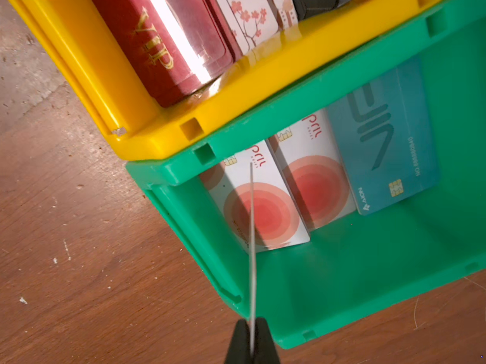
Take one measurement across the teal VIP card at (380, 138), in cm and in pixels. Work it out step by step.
Physical size ≈ 5.4 cm
Endpoints: (340, 151), (430, 123)
Size in the image = √((430 − 340)² + (151 − 123)²) = 94 px
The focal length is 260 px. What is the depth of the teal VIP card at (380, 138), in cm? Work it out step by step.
Distance = focal length × physical size / size in the image = 260 × 5.4 / 94 = 14.9 cm
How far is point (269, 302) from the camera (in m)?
0.169
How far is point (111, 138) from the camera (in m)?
0.134
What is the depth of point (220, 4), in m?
0.133
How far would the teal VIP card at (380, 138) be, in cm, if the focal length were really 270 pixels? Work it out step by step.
Distance = focal length × physical size / size in the image = 270 × 5.4 / 94 = 15.5 cm
